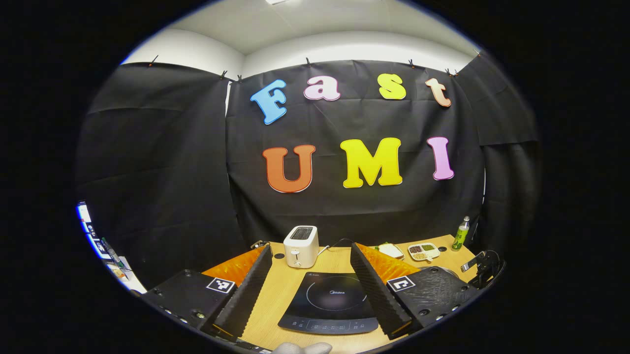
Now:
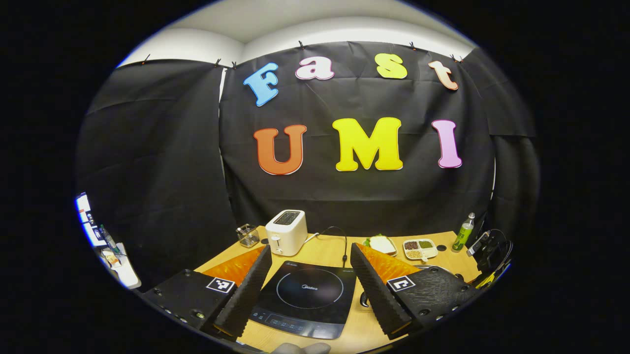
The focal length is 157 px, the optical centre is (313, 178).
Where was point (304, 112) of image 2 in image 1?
[312, 132]
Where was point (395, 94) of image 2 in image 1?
[396, 114]
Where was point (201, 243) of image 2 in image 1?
[209, 260]
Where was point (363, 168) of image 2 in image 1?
[367, 184]
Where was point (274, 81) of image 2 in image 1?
[282, 100]
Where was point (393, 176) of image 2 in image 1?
[394, 190]
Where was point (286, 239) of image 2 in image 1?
[304, 252]
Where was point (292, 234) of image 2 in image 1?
[309, 248]
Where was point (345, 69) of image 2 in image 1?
[350, 90]
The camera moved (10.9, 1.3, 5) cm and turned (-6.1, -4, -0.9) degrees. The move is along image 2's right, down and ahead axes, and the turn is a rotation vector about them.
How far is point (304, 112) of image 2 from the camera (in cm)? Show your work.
Match in image 1: (312, 132)
Lens distortion: too large to triangulate
Depth by eye ~ 78.6 cm
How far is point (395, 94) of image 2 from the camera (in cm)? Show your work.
Match in image 1: (396, 114)
Lens distortion: too large to triangulate
Depth by eye ~ 64.2 cm
